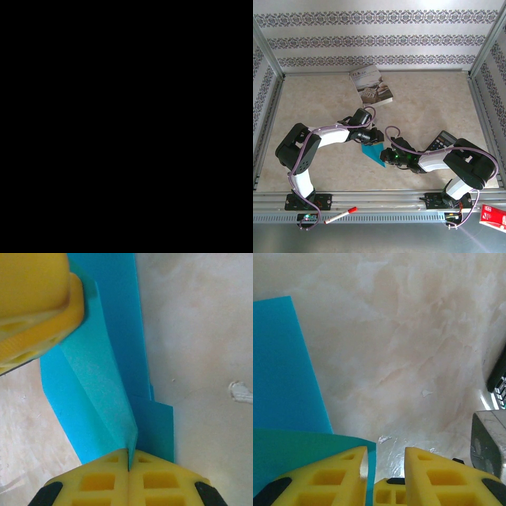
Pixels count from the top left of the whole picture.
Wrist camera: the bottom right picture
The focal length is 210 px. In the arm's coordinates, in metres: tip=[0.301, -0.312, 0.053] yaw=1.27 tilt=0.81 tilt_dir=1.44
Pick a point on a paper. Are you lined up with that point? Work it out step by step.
Paper: at (261, 369)
Going straight down, the gripper lands at: (339, 425)
Error right in the picture ≈ -0.034 m
Error up in the picture ≈ 0.041 m
Picture right, in the arm's axes = (cos(yaw), sin(yaw)) = (cos(1.27), sin(1.27)) = (0.296, 0.955)
Picture up, in the arm's axes = (-sin(yaw), cos(yaw)) = (-0.955, 0.296)
Move = error right × picture right + error up × picture up = -0.034 × (0.296, 0.955) + 0.041 × (-0.955, 0.296) = (-0.049, -0.020) m
Goal = tip + move = (0.301, -0.312) + (-0.049, -0.020) = (0.252, -0.332) m
Distance to move = √((-0.049)² + (-0.020)²) = 0.053 m
Lined up (within 0.02 m)? 0.053 ≥ 0.02, so no
